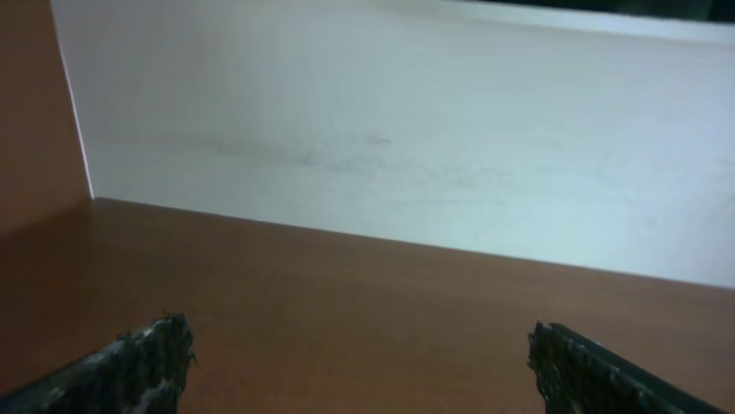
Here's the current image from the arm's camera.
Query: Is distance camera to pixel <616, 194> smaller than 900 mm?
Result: yes
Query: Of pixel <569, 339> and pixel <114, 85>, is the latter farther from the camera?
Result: yes
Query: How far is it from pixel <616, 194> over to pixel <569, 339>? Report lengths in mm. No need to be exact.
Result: 616
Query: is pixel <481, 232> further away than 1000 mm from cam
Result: no
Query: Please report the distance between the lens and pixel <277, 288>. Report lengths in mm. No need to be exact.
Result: 489
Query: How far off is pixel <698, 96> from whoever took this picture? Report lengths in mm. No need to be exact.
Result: 527
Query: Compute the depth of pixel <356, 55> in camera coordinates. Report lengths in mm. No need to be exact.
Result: 561
